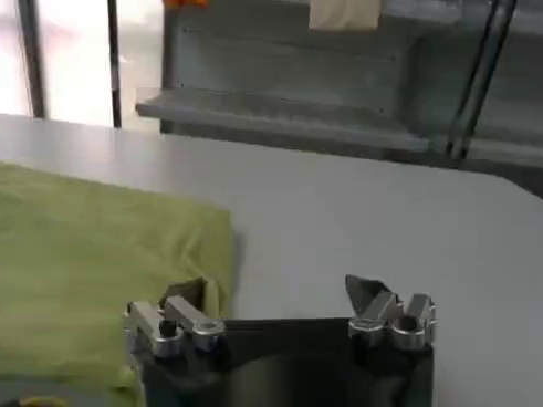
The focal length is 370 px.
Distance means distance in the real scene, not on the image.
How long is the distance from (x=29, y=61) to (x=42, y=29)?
156 mm

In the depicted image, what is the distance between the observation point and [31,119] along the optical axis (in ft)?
1.900

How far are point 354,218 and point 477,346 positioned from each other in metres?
0.179

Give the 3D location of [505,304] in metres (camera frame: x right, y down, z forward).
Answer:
(0.174, 0.075, 0.271)

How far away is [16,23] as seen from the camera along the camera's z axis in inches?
63.26

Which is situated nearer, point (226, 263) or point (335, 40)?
point (226, 263)

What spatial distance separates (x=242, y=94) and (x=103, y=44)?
0.709 metres

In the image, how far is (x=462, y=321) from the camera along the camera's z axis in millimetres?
246

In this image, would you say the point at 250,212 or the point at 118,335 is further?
the point at 250,212

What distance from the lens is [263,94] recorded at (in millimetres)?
1426

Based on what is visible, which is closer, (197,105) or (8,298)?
(8,298)

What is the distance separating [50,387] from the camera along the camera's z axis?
6.46 inches

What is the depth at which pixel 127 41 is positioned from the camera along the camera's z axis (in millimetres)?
1523

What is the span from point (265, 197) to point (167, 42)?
46.88 inches

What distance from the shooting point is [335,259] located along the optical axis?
302 mm

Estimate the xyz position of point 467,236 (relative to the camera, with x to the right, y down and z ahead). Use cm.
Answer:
(20.1, 3.4, 37.6)

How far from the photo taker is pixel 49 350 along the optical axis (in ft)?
0.576

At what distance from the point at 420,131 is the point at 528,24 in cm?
39.3

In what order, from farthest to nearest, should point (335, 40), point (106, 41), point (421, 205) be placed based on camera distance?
point (106, 41) > point (335, 40) > point (421, 205)

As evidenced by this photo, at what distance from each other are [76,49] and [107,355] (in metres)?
1.797

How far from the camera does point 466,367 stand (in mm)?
208

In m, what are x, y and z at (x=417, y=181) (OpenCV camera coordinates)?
(0.208, -0.031, 0.525)

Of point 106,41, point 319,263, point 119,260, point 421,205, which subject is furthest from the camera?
point 106,41
